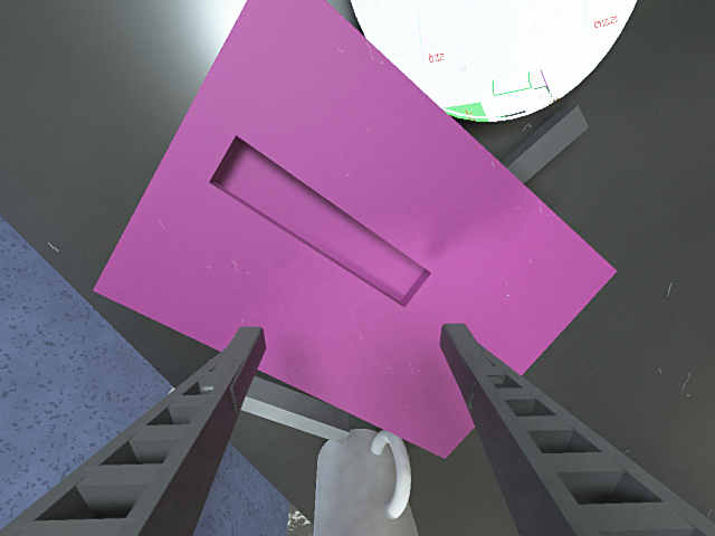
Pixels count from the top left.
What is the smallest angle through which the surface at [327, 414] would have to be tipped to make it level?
approx. 90 deg

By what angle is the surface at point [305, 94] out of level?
approx. 0 deg

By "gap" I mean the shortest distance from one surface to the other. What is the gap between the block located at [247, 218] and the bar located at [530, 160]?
approx. 1.2 cm

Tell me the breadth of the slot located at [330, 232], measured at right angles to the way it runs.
approx. 2.2 cm

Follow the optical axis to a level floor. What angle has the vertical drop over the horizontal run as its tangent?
approx. 72 deg

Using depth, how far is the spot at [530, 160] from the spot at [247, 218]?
approx. 17.8 cm

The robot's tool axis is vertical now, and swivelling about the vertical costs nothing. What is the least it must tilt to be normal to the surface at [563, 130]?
approx. 0 deg

